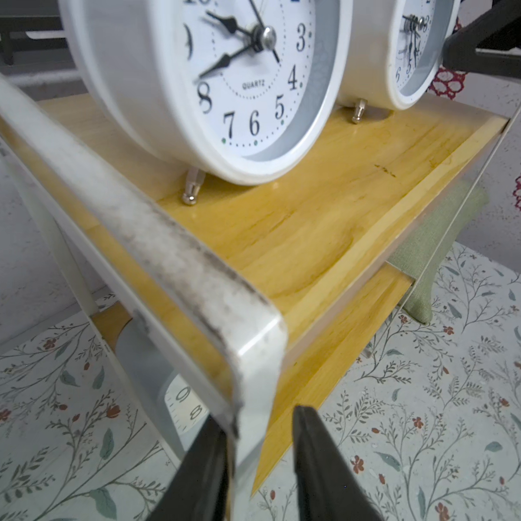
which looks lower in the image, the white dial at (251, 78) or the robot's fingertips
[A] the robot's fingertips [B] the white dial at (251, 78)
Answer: [A] the robot's fingertips
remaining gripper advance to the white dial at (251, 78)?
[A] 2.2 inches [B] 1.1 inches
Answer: [A] 2.2 inches
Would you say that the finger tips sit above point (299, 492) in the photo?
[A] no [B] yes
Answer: [B] yes
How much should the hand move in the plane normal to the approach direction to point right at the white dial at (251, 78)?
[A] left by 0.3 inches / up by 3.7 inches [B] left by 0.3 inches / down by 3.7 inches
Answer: [A] left by 0.3 inches / up by 3.7 inches
